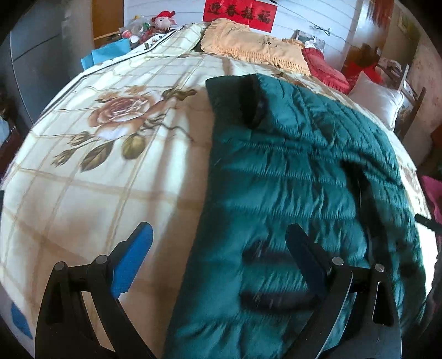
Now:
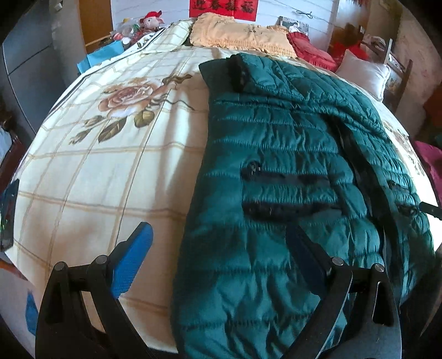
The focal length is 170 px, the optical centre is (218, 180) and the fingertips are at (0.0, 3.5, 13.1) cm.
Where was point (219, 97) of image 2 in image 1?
[226, 132]
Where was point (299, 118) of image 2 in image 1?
[317, 167]
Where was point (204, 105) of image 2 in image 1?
[207, 136]
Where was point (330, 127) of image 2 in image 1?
[350, 180]
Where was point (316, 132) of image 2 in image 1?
[336, 192]
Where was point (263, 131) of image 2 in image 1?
[276, 189]
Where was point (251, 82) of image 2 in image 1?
[269, 120]
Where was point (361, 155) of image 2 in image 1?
[376, 214]
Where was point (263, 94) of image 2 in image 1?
[281, 135]
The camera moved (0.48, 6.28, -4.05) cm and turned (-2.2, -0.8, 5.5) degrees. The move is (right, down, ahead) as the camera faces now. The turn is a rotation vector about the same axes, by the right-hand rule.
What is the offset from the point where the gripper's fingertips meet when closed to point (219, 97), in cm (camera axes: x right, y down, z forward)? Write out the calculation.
Match in image 1: (226, 132)
Lens distortion: too large to triangulate
Depth ≈ 24.9 cm
Right of the camera ≈ 0.2 cm
Down from the camera ≈ -13.2 cm
From the fingertips = (right, down, depth) − fingertips = (0.2, -13.2, 24.9) − (0.0, 3.5, 13.1) = (0.2, -16.7, 11.8) cm
Between the fingers? no
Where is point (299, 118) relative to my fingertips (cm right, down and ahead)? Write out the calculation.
Match in image 1: (317, 167)
Lens distortion: too large to triangulate
Depth ≈ 23.5 cm
Right of the camera ≈ 12.8 cm
Down from the camera ≈ -9.9 cm
From the fingertips = (right, down, depth) − fingertips = (12.8, -9.9, 23.5) − (0.0, 3.5, 13.1) = (12.8, -13.4, 10.4) cm
Between the fingers? no
